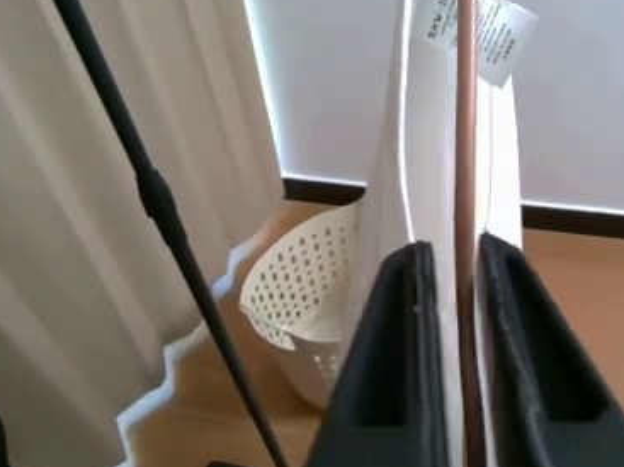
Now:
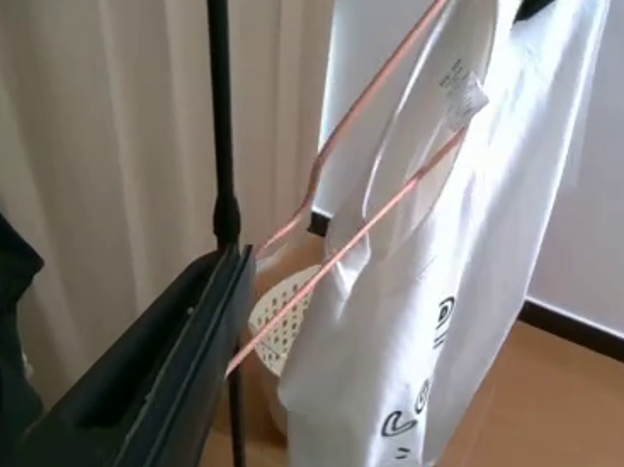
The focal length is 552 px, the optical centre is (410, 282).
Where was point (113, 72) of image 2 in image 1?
[2, 79]
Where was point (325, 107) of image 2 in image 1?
[258, 64]
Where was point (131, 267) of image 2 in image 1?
[105, 282]
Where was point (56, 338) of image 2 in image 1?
[52, 373]
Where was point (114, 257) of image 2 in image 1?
[82, 276]
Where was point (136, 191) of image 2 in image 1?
[80, 201]
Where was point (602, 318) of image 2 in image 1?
[602, 200]
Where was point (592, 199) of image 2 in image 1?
[559, 77]
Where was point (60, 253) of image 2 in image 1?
[21, 287]
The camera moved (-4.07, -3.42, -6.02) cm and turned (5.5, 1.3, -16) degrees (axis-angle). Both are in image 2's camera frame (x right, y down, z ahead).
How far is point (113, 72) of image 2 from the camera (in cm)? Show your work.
Same point in image 1: (2, 79)
Lens distortion: small
Corrected for the turn = (2, 79) rotated by (-5.5, -1.3, 16) degrees = (62, 32)
Parallax in x = 62 - 113 = -51 px
Pixels from centre = 62 - 410 = -348 px
Depth = (focal length * move right - pixels from centre * move ahead) / parallax = (552 * (-4.07) - (-348) * (-6.02)) / (-51) = (-2246.64 - 2094.96) / (-51) = -4341.6 / (-51) = 85.1 cm
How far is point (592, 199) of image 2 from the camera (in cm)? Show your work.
Same point in image 1: (559, 77)
Lens distortion: small
Corrected for the turn = (559, 77) rotated by (-5.5, -1.3, 16) degrees = (584, 181)
Parallax in y = 181 - 199 = -18 px
Pixels from centre = 181 - 282 = -101 px
Depth = (focal length * move down - pixels from centre * move ahead) / parallax = (552 * (-3.42) - (-101) * (-6.02)) / (-18) = (-1887.84 - 608.02) / (-18) = -2495.86 / (-18) = 138.7 cm
